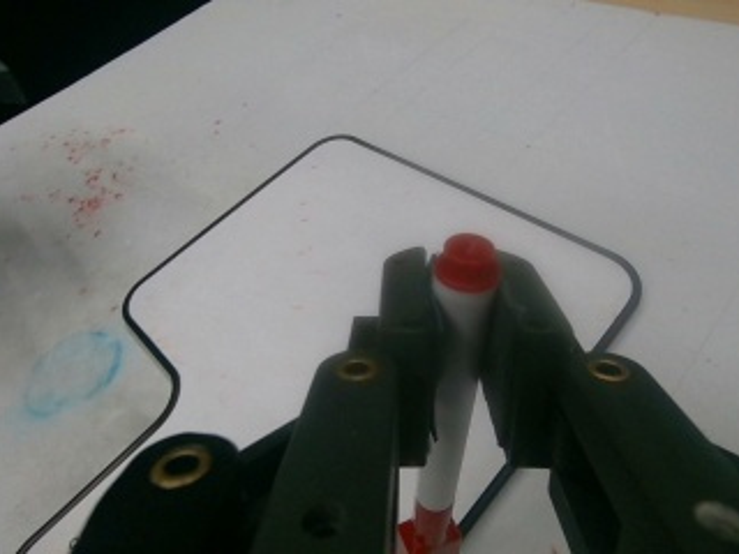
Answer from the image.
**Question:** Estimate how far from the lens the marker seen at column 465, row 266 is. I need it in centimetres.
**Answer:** 8.8 centimetres, roughly.

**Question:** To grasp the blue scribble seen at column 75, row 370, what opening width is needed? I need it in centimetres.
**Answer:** That'd be about 4.8 centimetres.

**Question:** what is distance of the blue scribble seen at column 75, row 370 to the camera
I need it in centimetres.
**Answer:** It's about 23.8 centimetres away.

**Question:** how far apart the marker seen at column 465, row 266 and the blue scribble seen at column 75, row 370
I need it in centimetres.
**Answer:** I get 23.2 centimetres.

